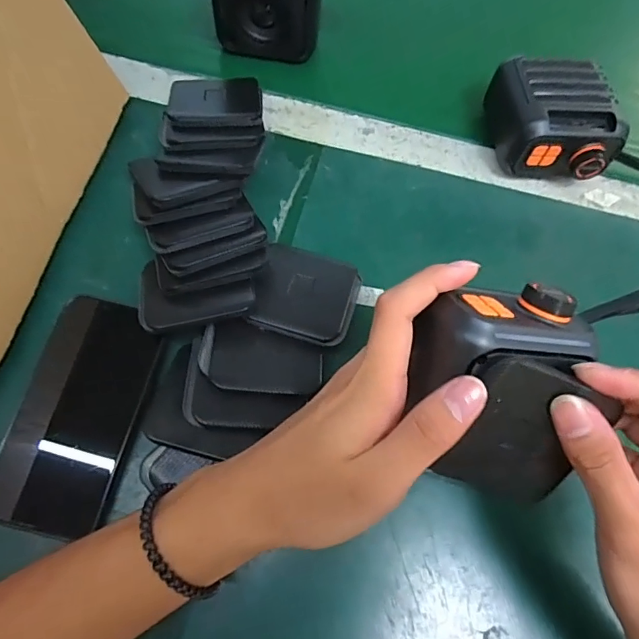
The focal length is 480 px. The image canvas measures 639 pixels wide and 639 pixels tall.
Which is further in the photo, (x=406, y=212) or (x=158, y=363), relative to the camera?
(x=406, y=212)

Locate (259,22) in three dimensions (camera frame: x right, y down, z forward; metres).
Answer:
(-0.051, -0.251, 0.407)

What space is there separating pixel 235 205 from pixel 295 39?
17.8 cm

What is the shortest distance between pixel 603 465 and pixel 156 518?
0.20 m

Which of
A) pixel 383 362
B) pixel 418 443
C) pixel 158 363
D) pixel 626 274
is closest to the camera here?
pixel 418 443

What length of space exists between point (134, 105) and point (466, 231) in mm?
291

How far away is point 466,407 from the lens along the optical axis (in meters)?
0.21

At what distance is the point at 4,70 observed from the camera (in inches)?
11.43

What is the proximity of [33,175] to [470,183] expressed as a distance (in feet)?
1.06

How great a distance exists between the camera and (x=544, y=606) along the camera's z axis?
0.986ft

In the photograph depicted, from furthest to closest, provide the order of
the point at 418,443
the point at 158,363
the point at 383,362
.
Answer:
the point at 158,363 > the point at 383,362 > the point at 418,443

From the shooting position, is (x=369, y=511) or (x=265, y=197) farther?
(x=265, y=197)

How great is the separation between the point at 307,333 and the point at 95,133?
0.22 meters

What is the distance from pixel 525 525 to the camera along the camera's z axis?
12.39 inches

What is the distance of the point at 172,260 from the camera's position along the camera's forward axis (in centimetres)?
32.4

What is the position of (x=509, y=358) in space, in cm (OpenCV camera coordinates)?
(8.4, 1.7, 21.5)

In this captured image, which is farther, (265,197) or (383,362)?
(265,197)

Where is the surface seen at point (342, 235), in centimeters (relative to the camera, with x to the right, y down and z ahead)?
(1.8, -6.5, 37.8)

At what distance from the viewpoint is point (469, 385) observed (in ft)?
0.68

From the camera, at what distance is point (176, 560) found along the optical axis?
0.22 meters

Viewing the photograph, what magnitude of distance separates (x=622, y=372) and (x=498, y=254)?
190mm

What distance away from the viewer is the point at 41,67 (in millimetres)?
315

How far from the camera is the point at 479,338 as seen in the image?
0.709ft
